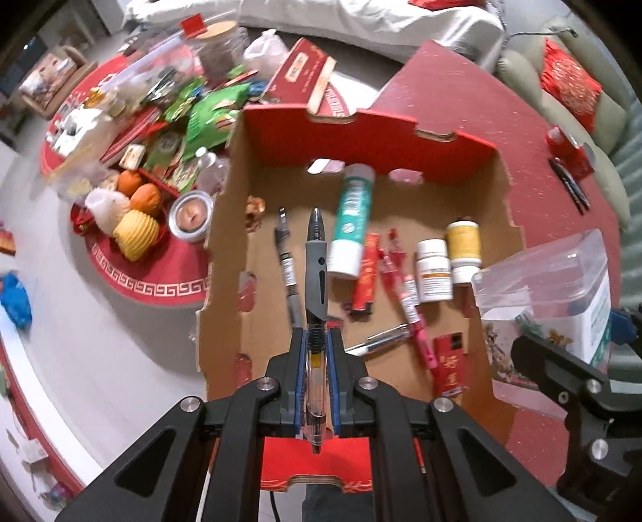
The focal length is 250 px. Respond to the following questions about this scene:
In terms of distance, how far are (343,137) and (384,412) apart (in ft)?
0.719

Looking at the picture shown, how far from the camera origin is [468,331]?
235mm

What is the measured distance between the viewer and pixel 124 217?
0.378m

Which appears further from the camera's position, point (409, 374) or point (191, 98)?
point (191, 98)

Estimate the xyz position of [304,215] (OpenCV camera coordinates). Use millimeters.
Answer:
(-11, -60, 249)

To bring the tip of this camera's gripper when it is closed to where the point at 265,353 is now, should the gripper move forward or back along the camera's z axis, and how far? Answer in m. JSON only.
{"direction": "forward", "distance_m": 0.096}

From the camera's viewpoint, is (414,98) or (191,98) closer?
(414,98)

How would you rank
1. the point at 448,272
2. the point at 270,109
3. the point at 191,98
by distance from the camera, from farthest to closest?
the point at 191,98 > the point at 448,272 > the point at 270,109

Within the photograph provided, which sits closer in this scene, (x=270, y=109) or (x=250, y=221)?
(x=270, y=109)

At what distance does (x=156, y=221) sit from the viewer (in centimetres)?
43.4

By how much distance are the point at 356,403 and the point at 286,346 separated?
0.160 metres

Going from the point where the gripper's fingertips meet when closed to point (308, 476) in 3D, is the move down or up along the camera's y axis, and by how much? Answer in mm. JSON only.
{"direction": "down", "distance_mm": 114}

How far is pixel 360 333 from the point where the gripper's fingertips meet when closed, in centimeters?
11.1

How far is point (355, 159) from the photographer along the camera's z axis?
0.237m

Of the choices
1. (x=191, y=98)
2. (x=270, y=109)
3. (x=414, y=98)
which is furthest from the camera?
(x=191, y=98)

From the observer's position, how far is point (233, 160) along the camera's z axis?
0.575 feet

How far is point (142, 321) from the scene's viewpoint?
0.782 meters

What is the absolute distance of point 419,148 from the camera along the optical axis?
0.204 m

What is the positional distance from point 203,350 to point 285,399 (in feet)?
0.309

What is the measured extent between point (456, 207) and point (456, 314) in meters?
0.128

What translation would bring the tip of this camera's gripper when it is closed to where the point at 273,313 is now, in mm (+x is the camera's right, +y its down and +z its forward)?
(-40, 3, 102)

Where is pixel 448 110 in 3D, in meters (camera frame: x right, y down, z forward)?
(0.214, -0.265, 0.290)

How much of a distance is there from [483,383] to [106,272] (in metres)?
0.737

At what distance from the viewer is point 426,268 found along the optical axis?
21.5 cm

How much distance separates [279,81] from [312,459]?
2.111 ft

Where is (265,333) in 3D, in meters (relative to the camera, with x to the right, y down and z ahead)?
(-0.049, 0.057, 0.229)

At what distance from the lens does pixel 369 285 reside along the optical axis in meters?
0.228
